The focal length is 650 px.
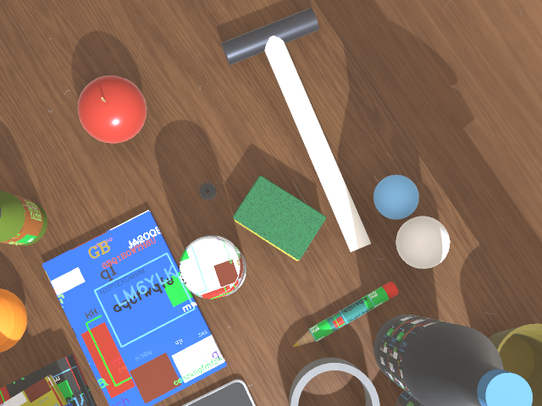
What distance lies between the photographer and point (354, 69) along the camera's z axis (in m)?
0.749

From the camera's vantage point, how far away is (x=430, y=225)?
675 mm

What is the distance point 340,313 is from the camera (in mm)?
701

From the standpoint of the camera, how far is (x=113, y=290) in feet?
2.320

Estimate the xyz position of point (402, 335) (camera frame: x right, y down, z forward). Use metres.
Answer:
(0.122, 0.123, 0.598)

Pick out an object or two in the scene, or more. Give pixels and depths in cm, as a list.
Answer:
- ball (395, 197): 68.2 cm
- book (134, 314): 70.4 cm
- jar (212, 267): 60.0 cm
- hammer (302, 112): 71.7 cm

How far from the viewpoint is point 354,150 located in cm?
73.7

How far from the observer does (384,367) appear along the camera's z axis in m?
0.660

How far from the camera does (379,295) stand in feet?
2.299

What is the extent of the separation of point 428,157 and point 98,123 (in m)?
0.914

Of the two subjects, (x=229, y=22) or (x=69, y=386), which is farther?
(x=229, y=22)

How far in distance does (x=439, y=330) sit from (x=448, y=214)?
0.230m

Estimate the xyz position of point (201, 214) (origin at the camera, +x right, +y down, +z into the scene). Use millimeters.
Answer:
(-79, 13, 728)

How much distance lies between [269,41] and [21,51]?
0.290 metres

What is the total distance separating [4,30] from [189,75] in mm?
224

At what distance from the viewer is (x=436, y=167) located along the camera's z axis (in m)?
1.412

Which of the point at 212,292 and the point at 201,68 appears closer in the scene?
the point at 212,292
